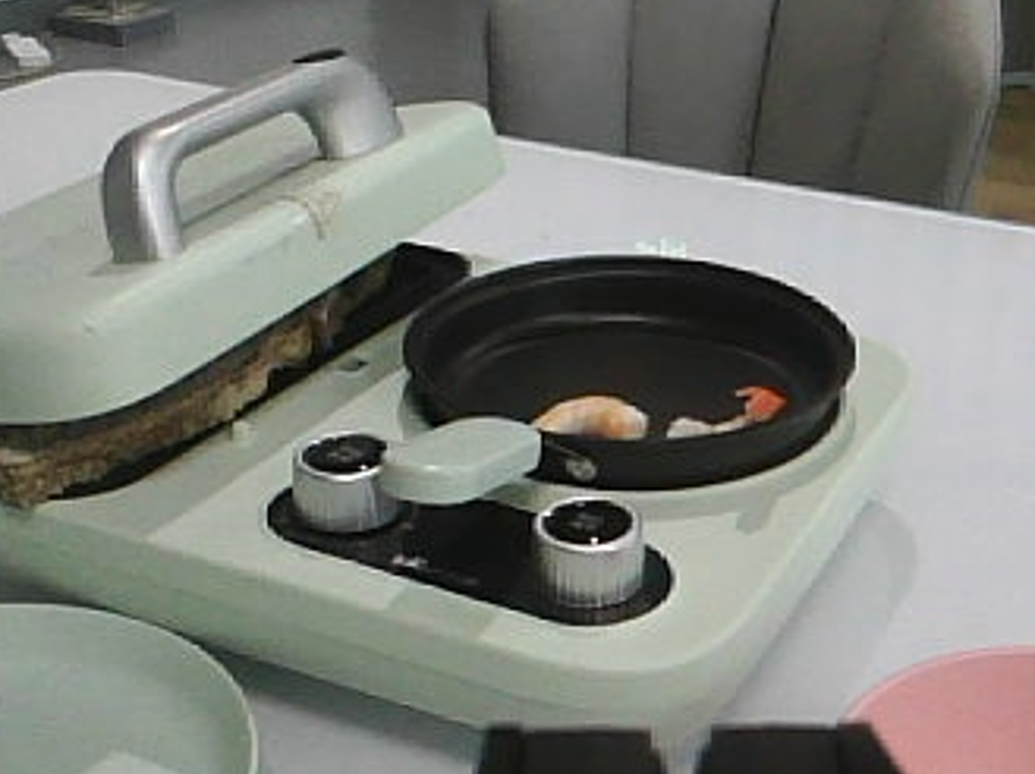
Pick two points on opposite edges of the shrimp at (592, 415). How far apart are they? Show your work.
True size ≈ 3.8 cm
Opposite edges: (544, 409), (647, 422)
Size in pixels = √((647 - 544)² + (422 - 409)²) = 104 px
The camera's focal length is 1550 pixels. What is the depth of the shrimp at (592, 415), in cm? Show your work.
Depth = focal length · true size / size in pixels = 1550 · 3.8 / 104 = 56.6 cm
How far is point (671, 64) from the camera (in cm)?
144.3
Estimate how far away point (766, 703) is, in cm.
50.1
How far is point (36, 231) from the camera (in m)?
0.567
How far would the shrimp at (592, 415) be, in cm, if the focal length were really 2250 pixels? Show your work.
Depth = focal length · true size / size in pixels = 2250 · 3.8 / 104 = 82.2 cm
